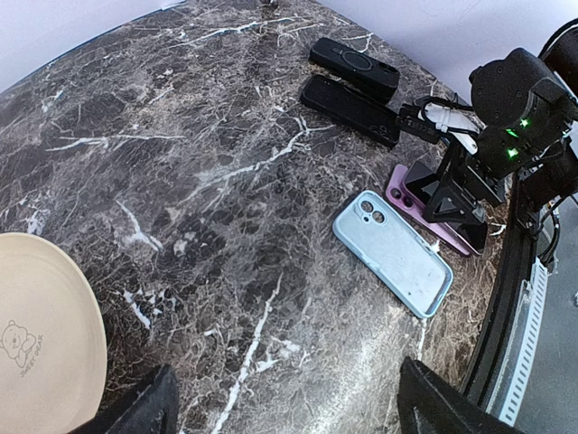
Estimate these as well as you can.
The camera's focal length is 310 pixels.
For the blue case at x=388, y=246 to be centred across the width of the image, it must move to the left.
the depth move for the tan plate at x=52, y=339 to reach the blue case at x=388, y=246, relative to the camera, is farther
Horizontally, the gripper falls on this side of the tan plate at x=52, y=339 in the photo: right
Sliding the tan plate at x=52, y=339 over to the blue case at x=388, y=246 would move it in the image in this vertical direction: up.
